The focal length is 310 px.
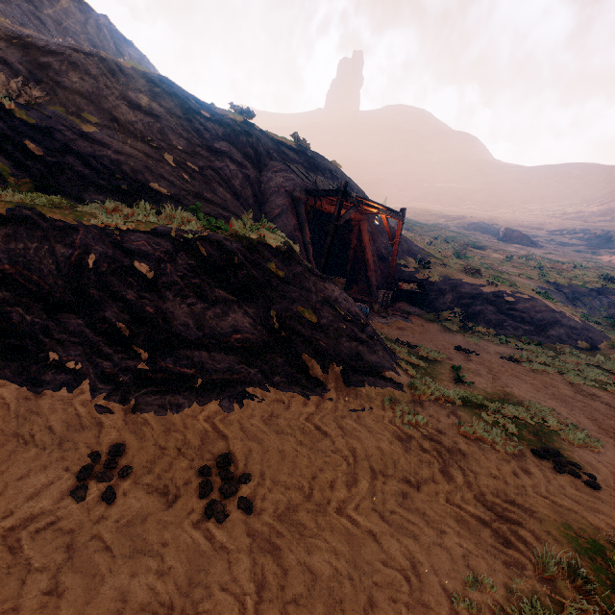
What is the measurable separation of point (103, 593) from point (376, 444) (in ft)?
10.7

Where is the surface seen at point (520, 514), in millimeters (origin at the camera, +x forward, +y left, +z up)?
(3609, -2498, -2431)

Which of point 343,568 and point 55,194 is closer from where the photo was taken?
point 343,568

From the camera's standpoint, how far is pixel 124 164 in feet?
27.2

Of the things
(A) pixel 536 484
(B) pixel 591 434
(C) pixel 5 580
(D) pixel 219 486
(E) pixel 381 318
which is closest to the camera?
(C) pixel 5 580

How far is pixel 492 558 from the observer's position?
2984 mm

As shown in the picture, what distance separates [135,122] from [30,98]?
325 centimetres

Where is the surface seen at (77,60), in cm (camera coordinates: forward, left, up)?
(1024, 767, 824)

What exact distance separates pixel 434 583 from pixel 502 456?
282 centimetres

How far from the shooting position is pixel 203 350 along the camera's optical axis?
16.1 feet

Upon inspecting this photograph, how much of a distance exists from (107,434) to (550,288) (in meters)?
27.4

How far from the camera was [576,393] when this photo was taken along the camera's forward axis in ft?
27.2

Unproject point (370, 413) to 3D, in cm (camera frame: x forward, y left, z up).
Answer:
(499, -102, -172)

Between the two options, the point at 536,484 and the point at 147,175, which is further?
the point at 147,175

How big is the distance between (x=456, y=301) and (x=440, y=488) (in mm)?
13220

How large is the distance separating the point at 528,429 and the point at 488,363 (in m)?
4.27

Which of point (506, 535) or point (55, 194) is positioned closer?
point (506, 535)

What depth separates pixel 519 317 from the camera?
47.3ft

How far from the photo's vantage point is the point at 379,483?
368 centimetres

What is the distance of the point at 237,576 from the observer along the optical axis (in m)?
2.45

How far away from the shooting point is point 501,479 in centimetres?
420

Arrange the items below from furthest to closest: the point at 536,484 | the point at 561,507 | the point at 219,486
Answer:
1. the point at 536,484
2. the point at 561,507
3. the point at 219,486

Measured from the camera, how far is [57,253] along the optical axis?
184 inches
